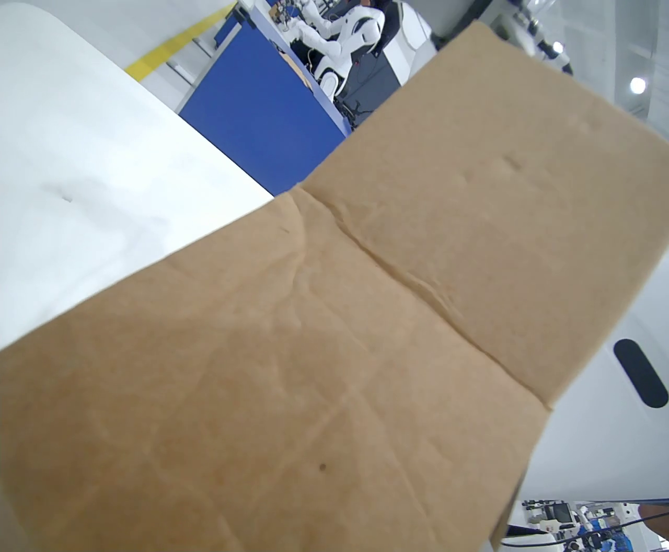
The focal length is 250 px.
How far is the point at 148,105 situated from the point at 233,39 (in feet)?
1.818

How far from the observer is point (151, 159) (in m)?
0.370

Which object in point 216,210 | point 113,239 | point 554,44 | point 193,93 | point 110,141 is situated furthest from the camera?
point 193,93

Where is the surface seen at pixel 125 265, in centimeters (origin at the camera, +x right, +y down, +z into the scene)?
(-23.4, -1.9, 28.2)

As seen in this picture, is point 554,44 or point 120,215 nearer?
point 554,44

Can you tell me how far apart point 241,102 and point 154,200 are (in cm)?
74.0

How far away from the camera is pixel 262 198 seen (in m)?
0.568

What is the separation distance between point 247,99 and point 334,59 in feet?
4.857

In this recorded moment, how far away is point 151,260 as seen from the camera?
1.016 feet

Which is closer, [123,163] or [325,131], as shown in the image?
[123,163]

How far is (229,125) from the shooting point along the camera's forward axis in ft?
3.020

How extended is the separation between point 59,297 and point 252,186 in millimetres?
412

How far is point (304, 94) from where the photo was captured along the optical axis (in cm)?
88.1

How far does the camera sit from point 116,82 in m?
0.371

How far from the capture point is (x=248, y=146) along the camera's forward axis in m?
0.988

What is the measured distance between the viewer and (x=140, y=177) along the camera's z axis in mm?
344

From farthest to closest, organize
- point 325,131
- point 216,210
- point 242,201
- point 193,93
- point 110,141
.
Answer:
1. point 325,131
2. point 193,93
3. point 242,201
4. point 216,210
5. point 110,141

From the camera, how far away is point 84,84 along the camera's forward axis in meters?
0.322

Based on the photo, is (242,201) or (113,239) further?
(242,201)

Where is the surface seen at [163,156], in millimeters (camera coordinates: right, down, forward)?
(-263, -205, 392)

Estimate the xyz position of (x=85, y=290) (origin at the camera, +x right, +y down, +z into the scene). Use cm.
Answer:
(-24.5, 0.9, 24.2)

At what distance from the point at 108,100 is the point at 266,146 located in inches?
28.28

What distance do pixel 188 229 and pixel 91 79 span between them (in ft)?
0.878
